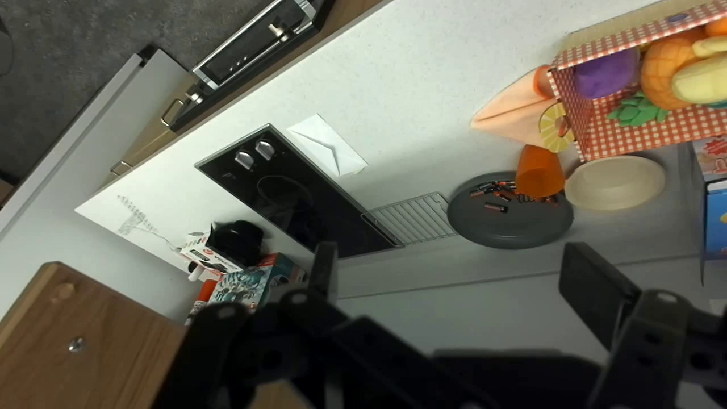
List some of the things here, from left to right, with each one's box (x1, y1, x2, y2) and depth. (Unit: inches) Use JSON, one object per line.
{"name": "wooden board", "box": [0, 263, 185, 408], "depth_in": 9.9}
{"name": "black electric cooktop", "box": [196, 124, 400, 258], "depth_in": 39.3}
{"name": "white envelope", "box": [287, 114, 367, 176], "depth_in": 35.1}
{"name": "metal wire rack", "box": [362, 193, 457, 245], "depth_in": 40.2}
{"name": "dark gray plate", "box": [448, 172, 574, 249], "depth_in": 36.1}
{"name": "orange cloth napkin", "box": [471, 65, 557, 147], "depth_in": 26.6}
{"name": "orange cup", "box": [515, 145, 565, 198], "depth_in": 28.0}
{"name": "red checkered box", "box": [549, 0, 727, 161], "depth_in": 24.7}
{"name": "purple toy vegetable", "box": [574, 48, 639, 99], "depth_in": 21.2}
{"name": "orange toy pumpkin", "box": [640, 37, 699, 110], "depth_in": 19.8}

